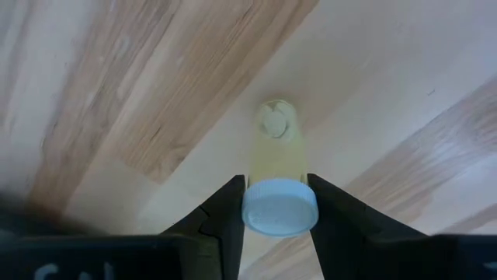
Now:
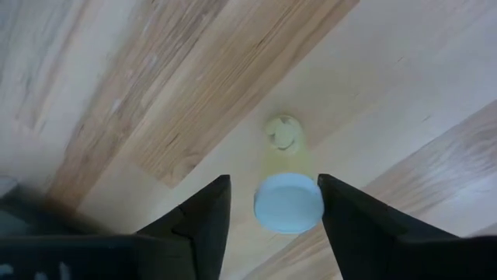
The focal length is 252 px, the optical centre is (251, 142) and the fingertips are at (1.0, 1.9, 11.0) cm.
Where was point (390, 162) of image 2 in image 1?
[393, 142]
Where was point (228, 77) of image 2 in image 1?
[212, 57]
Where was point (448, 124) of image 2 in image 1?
[456, 96]
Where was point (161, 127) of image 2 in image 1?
[142, 119]
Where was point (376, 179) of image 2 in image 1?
[378, 161]
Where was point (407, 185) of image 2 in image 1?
[413, 165]
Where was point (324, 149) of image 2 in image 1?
[321, 134]
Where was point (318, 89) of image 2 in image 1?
[310, 68]
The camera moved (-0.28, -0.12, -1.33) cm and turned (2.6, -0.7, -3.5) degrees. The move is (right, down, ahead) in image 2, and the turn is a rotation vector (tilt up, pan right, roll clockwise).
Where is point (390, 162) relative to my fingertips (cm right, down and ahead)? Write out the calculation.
Match in image 1: (393, 142)
Lens distortion: small
With the camera's turn undone = (393, 142) rotated by (-2.6, 0.7, 3.5) degrees = (397, 162)
Shift in x = 397 − 390 = 7 px, too small to triangulate
Depth by eye ≈ 16.2 cm
Right of the camera = (x − centre x) × depth / focal length = (390 − 251) × 16.2 / 252 = 8.9 cm
Down from the camera = (y − centre y) × depth / focal length = (162 − 142) × 16.2 / 252 = 1.3 cm
From the fingertips = (right, down, depth) − fingertips = (8.9, 1.3, 16.2) − (1.0, 1.9, 11.0) = (7.9, -0.6, 5.2) cm
Would closing now pinch that exact spot? no
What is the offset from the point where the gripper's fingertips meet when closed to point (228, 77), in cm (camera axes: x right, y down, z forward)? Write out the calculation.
Match in image 1: (212, 57)
Lens distortion: small
With the camera's turn undone = (212, 57) rotated by (-2.6, 0.7, 3.5) degrees = (221, 68)
Shift in y = 68 − 77 = -9 px, too small to triangulate
Depth by eye ≈ 14.0 cm
Right of the camera = (x − centre x) × depth / focal length = (228 − 251) × 14.0 / 252 = -1.3 cm
Down from the camera = (y − centre y) × depth / focal length = (77 − 142) × 14.0 / 252 = -3.6 cm
From the fingertips = (right, down, depth) − fingertips = (-1.3, -3.6, 14.0) − (1.0, 1.9, 11.0) = (-2.3, -5.5, 3.0) cm
Would closing now pinch that exact spot? no
